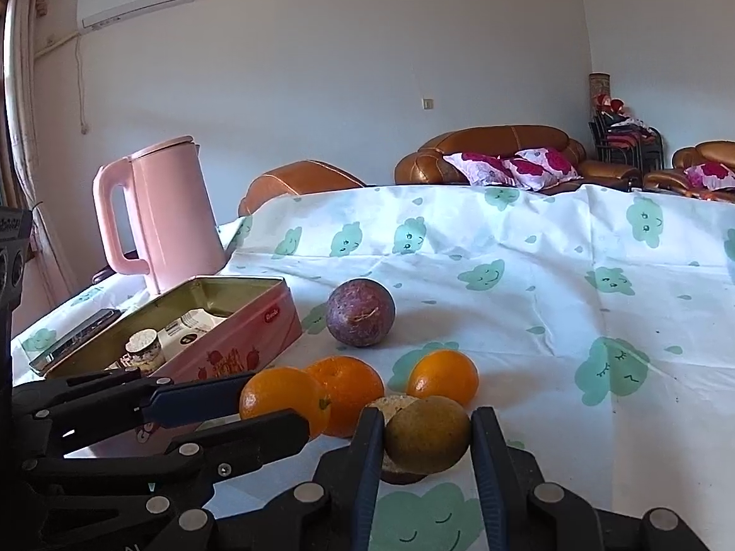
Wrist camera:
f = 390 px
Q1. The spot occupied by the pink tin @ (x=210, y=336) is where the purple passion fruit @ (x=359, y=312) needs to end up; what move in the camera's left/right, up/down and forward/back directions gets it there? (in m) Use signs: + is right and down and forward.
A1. -0.097, +0.016, -0.031

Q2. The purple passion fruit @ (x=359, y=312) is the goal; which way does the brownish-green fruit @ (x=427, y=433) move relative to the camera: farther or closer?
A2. farther

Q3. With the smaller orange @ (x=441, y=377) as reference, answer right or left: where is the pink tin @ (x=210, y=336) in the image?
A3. left

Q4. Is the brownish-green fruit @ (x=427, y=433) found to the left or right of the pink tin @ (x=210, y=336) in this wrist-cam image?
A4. right

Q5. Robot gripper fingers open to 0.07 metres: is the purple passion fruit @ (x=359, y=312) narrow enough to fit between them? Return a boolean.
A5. true

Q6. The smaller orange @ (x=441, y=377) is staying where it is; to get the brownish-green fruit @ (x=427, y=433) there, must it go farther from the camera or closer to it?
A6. farther

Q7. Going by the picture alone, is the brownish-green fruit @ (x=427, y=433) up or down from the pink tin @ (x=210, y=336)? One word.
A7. down

